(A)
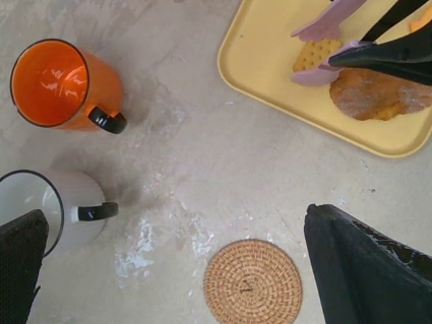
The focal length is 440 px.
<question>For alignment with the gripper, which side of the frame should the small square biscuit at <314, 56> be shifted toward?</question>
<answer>Left</answer>
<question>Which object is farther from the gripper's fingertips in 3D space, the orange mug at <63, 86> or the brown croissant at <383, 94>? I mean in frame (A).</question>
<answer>The orange mug</answer>
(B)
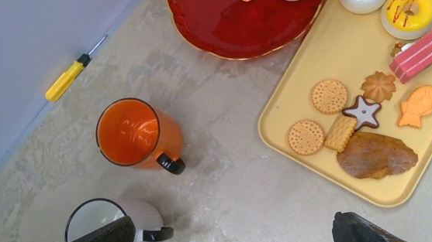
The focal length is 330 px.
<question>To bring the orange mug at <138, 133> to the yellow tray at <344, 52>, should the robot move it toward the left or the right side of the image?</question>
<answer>Right</answer>
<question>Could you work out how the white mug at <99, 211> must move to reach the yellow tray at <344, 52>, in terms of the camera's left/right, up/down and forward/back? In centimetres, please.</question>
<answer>31.5 cm to the right, 21.5 cm up and 5.2 cm forward</answer>
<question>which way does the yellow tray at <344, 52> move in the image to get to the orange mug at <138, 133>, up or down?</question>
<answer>Down</answer>
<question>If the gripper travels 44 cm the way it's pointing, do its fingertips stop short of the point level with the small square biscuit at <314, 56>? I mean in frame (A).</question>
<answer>No</answer>
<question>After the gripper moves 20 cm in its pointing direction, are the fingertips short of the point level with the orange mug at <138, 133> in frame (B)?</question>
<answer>Yes</answer>
